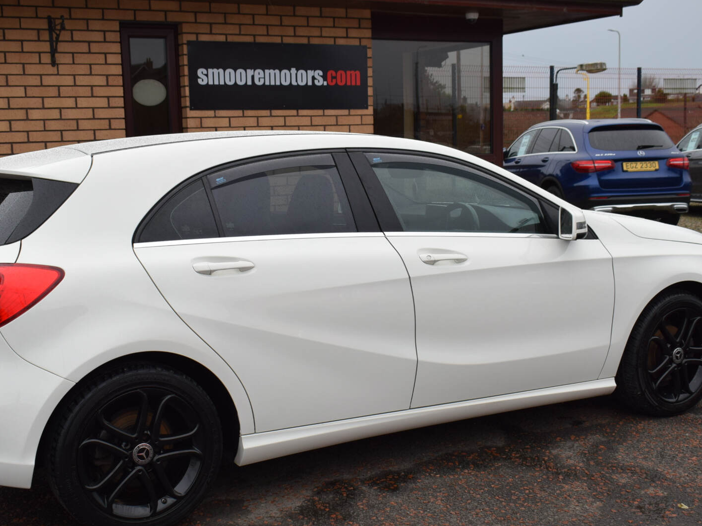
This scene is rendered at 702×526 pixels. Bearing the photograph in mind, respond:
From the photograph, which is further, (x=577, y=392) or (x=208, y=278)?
(x=577, y=392)

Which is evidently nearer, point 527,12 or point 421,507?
point 421,507

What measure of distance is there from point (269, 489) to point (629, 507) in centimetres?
156

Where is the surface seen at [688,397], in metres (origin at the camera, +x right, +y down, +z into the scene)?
(1.86, 0.74, 4.73)

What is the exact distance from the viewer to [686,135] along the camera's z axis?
1607cm

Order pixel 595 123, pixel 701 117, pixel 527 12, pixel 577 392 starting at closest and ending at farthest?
pixel 577 392
pixel 527 12
pixel 595 123
pixel 701 117

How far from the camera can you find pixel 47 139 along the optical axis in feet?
22.0

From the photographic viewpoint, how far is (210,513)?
3.57 meters

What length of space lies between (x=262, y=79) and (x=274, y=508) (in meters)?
4.72

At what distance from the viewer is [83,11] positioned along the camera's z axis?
6.73 meters

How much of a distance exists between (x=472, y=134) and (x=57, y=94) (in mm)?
4312

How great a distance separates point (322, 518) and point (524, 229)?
1.76 metres

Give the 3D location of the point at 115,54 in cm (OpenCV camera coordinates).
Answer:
(-192, -170, 688)

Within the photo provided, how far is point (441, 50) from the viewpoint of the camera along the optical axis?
8.56 m

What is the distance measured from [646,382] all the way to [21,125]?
194 inches

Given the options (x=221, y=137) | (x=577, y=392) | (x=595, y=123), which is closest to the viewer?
(x=221, y=137)

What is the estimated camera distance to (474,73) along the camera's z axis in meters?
8.86

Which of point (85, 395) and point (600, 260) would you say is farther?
point (600, 260)

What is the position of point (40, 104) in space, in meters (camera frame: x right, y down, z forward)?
(-2.46, -1.26, 6.66)

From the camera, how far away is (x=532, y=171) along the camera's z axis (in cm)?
1290

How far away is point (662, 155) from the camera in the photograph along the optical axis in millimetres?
11865

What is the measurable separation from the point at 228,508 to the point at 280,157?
5.09 ft

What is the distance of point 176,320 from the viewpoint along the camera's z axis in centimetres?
327
